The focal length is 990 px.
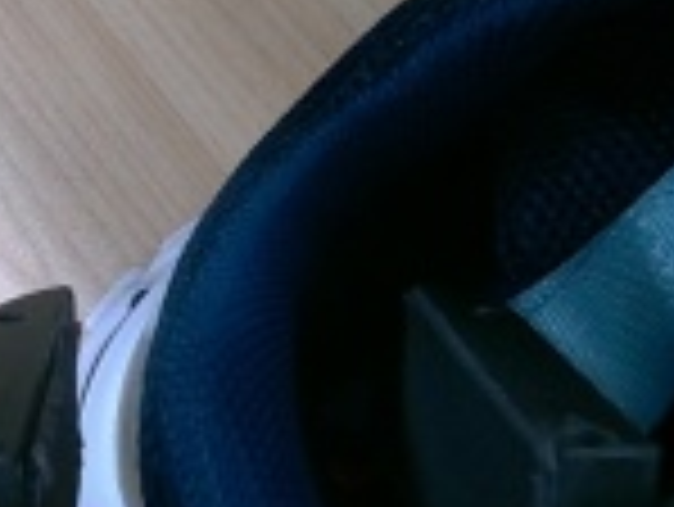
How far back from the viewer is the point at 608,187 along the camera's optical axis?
0.120 m

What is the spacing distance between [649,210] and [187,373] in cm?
6.4

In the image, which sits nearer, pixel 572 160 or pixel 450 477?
pixel 450 477

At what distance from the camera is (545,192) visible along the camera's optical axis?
119mm

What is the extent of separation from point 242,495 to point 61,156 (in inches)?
4.60

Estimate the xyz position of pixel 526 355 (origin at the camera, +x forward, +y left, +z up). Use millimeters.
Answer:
(81, -14, -8)

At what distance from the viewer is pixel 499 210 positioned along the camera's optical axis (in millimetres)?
119

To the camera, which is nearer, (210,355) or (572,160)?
(210,355)

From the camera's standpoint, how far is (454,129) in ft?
0.362

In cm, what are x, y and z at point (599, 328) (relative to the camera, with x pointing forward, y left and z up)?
(11.6, -2.8, -0.8)

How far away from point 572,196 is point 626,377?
0.070 feet

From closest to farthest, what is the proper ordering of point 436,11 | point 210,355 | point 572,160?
point 210,355, point 436,11, point 572,160

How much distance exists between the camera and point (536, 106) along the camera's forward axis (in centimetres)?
12.1

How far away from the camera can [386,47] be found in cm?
10.2

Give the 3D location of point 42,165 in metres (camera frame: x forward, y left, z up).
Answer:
(0.174, 0.054, 0.016)

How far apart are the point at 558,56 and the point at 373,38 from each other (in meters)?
0.027

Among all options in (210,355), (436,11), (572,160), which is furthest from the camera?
(572,160)

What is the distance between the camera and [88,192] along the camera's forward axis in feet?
0.572

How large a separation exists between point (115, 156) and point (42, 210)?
16mm

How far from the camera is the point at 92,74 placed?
17.7cm

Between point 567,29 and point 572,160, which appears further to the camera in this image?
point 572,160

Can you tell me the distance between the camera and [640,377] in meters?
0.117

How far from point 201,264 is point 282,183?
0.045 ft
